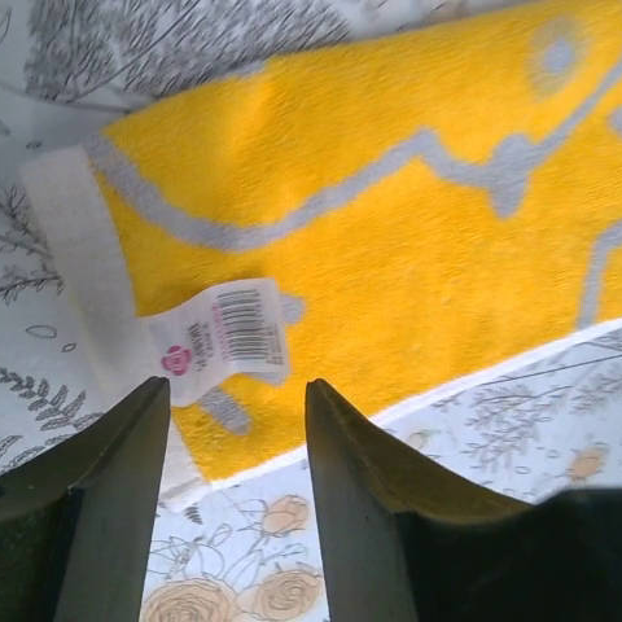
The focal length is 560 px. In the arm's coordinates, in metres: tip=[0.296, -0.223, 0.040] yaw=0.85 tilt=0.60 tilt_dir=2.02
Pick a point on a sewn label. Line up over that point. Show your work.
Sewn label: at (218, 336)
Where the gripper would land: (215, 351)
Error right in the picture ≈ 0.001 m
Error up in the picture ≈ 0.005 m
Picture right, in the arm's axes = (cos(yaw), sin(yaw)) = (cos(0.85), sin(0.85)) = (0.660, 0.751)
Picture up, in the arm's axes = (-sin(yaw), cos(yaw)) = (-0.751, 0.660)
Move = error right · picture right + error up · picture up = 0.001 · (0.660, 0.751) + 0.005 · (-0.751, 0.660) = (-0.003, 0.004) m
Target = tip + move = (0.296, -0.223) + (-0.003, 0.004) = (0.293, -0.219) m
Distance to move = √((-0.003)² + 0.004²) = 0.005 m
Lined up before moving (within 0.02 m)? 0.005 < 0.02, so yes
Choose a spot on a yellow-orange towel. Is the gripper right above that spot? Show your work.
Yellow-orange towel: at (489, 178)
Where the gripper would land: (215, 351)
Error right in the picture ≈ 0.090 m
Error up in the picture ≈ 0.052 m
Picture right, in the arm's axes = (cos(yaw), sin(yaw)) = (cos(0.85), sin(0.85)) = (0.660, 0.751)
Picture up, in the arm's axes = (-sin(yaw), cos(yaw)) = (-0.751, 0.660)
Move = error right · picture right + error up · picture up = 0.090 · (0.660, 0.751) + 0.052 · (-0.751, 0.660) = (0.020, 0.102) m
Target = tip + move = (0.296, -0.223) + (0.020, 0.102) = (0.316, -0.121) m
Distance to move = √(0.020² + 0.102²) = 0.104 m
Lined up (within 0.02 m)? 0.104 ≥ 0.02, so no
